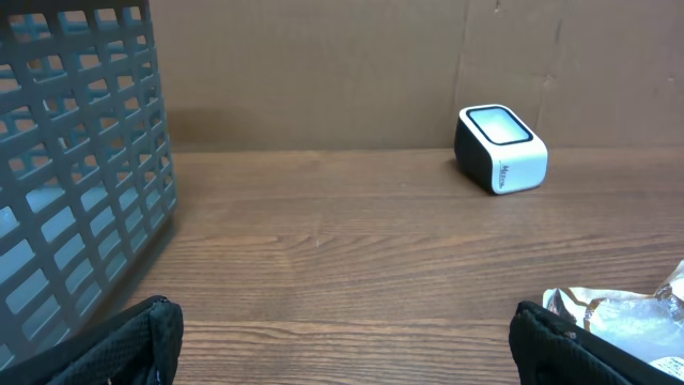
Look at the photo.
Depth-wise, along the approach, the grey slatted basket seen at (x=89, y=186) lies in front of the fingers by 15.7 centimeters.
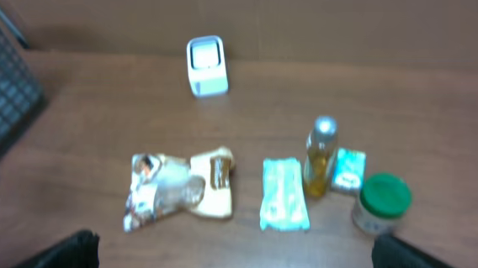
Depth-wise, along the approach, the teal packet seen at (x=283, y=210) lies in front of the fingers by 29.6 centimeters.
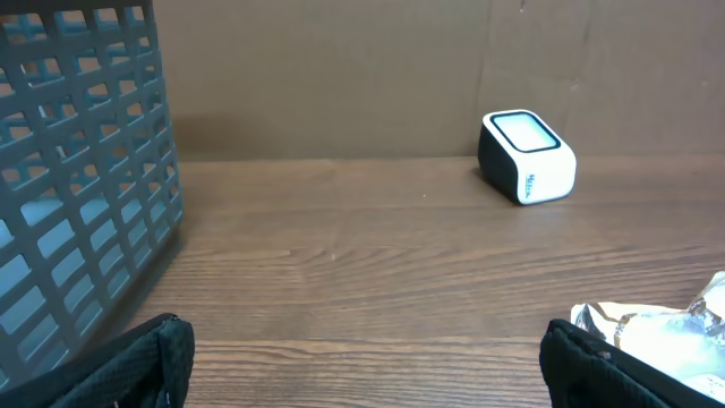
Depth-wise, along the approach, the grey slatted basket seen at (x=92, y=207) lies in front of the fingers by 16.1 centimeters.
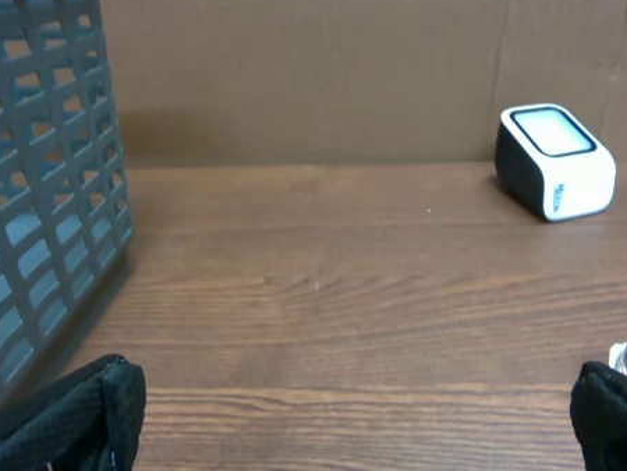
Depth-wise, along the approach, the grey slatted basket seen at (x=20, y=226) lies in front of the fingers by 15.9 centimeters.
